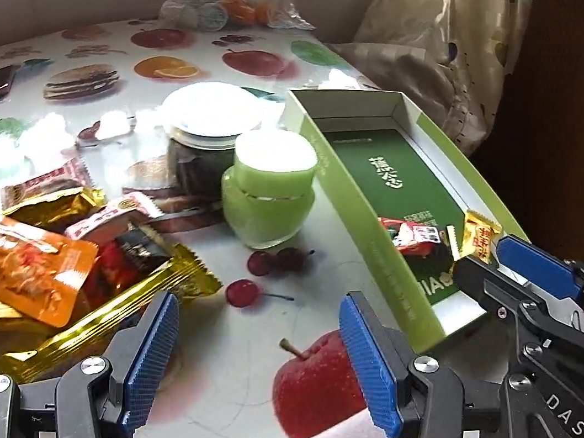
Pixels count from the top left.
width across the green jar at 270,188 ... 60 mm
the green jar at 270,188 range from camera ... 188 mm
the green jar at 270,188 ↔ the white-lidded dark jar at 212,122 distance ... 63 mm
Euclidean distance the shallow green box at 369,227 to the red snack packet at 415,235 ... 45 mm
